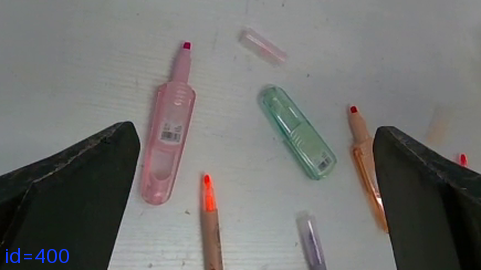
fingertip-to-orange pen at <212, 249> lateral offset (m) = 0.04 to the left
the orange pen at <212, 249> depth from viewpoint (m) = 0.31
